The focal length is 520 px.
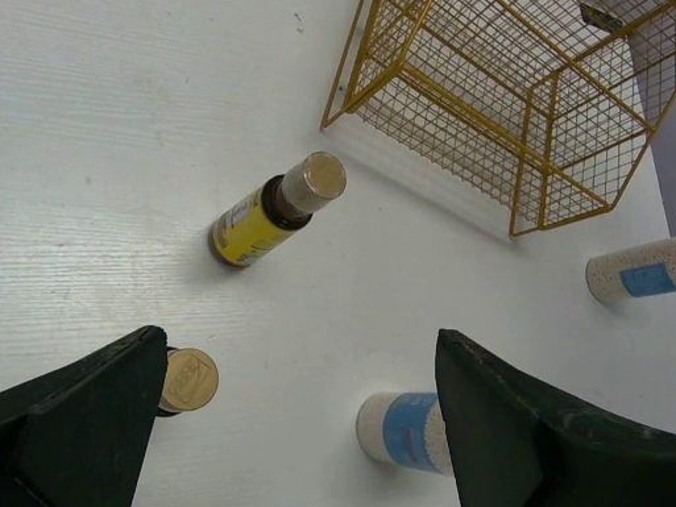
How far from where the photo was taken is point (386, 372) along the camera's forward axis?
0.460 m

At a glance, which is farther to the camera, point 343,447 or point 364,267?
point 364,267

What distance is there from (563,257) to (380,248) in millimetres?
268

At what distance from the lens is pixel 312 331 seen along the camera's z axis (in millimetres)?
433

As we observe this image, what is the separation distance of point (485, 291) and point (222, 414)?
0.305 m

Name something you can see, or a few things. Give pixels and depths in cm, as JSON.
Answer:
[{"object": "amber bottle", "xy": [258, 213], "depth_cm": 32.7}, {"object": "white cylinder", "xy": [656, 271], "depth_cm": 57.2}]

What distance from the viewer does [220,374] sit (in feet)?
1.260

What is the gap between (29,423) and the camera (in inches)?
3.01

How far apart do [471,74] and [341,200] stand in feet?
0.826

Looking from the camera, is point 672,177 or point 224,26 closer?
point 224,26

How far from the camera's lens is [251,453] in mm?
381

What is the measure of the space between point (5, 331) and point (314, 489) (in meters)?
0.252

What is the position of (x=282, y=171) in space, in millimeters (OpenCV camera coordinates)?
(-48, -71, 455)

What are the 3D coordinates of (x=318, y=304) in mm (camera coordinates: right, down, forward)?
(-17, 44, 441)

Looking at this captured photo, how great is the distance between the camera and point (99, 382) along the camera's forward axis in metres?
0.101

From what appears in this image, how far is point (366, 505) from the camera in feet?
1.378

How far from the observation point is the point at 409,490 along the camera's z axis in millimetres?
444

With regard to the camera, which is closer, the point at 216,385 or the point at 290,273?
the point at 216,385
